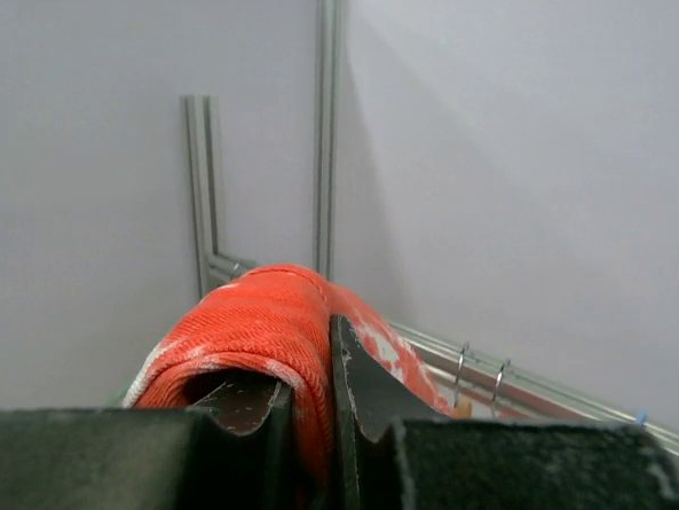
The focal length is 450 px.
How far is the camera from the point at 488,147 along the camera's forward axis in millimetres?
642

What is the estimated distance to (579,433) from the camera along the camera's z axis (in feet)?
0.11

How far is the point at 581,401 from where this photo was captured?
32.9 cm

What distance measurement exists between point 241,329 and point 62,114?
1.763ft

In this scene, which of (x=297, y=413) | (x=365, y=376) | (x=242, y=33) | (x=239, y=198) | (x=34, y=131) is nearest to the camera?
(x=297, y=413)

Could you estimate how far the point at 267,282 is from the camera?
5.19 inches

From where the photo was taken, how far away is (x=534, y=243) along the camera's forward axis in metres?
0.63

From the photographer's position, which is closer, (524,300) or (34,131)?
(34,131)

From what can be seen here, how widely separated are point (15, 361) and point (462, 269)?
63.0 centimetres

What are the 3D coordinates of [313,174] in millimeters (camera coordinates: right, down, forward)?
(-51, -152, 859)

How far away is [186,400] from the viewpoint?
0.10 m

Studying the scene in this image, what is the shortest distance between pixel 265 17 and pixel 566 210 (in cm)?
52.1

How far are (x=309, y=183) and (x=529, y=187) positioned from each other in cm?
39.8

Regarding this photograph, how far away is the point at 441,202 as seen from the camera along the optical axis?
710 millimetres

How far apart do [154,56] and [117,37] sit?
4.9 centimetres

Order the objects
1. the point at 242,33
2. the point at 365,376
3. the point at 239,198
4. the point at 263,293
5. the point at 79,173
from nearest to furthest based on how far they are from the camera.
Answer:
the point at 365,376 → the point at 263,293 → the point at 79,173 → the point at 242,33 → the point at 239,198

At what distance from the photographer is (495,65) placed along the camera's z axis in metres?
0.61

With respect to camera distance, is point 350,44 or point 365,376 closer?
point 365,376

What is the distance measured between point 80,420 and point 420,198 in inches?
28.54

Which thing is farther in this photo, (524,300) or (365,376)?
(524,300)

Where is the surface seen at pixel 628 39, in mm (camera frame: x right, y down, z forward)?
(325, -242, 512)

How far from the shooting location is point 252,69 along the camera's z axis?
694mm

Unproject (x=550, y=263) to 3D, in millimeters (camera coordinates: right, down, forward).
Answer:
(288, 11, 617)
